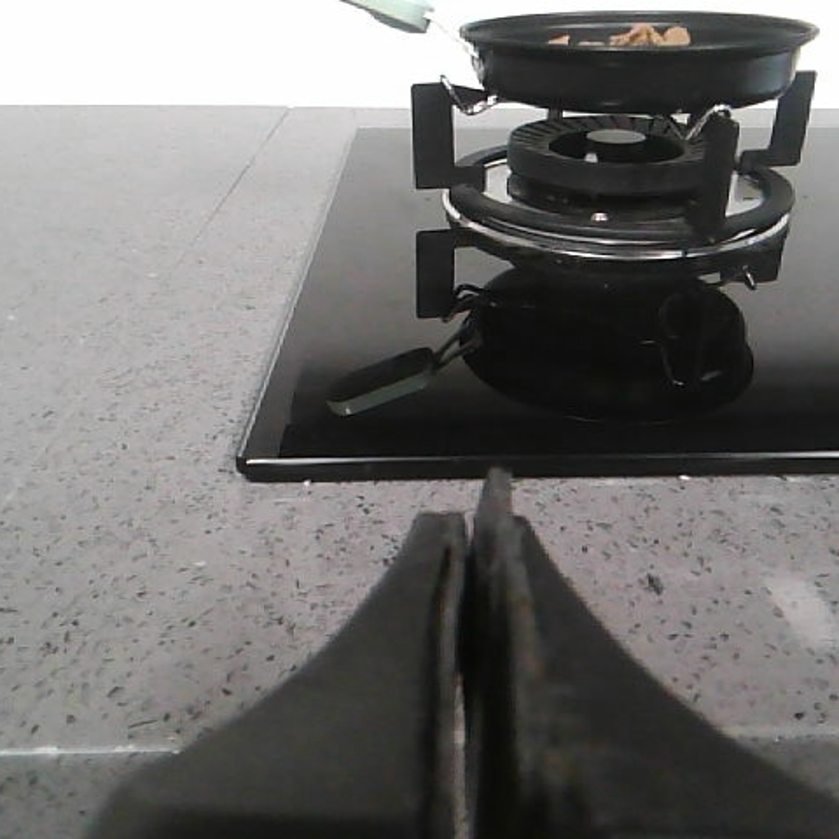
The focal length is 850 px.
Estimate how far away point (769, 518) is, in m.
0.227
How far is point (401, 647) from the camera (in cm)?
8.2
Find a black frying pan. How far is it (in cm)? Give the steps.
Location: (736, 62)
Edges: (476, 62), (794, 62)
Size in pixels = 794 − 476 = 318 px
Real size ≈ 13.6 cm
Depth = focal length × real size / size in pixels = 850 × 13.6 / 318 = 36.4 cm
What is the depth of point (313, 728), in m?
0.066
